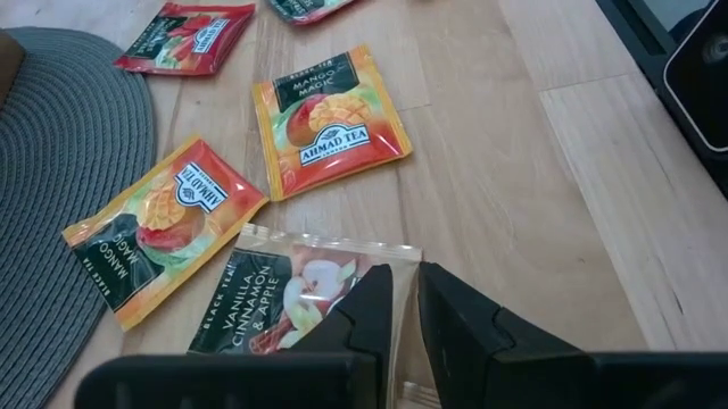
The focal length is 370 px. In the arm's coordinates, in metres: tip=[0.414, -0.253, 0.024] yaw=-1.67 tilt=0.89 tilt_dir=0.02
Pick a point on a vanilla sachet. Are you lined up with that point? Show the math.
Vanilla sachet: pixel (290, 294)
Spot straight below the gripper: (405, 294)
Gap right in the picture ≈ -0.042 m
Gap up in the picture ≈ 0.002 m
Picture right, in the arm's axes = (cos(yaw), sin(yaw)) = (cos(-1.67), sin(-1.67)) = (-0.099, -0.995)
Picture up, in the arm's axes = (-sin(yaw), cos(yaw)) = (0.995, -0.099)
Move = gap right × picture right + gap up × picture up = -0.042 × (-0.099, -0.995) + 0.002 × (0.995, -0.099) = (0.006, 0.042) m
Goal = tip + move = (0.414, -0.253) + (0.006, 0.042) = (0.420, -0.211) m
Distance to move = √(0.006² + 0.042²) = 0.042 m
Lined up (within 0.02 m)? 0.042 ≥ 0.02, so no
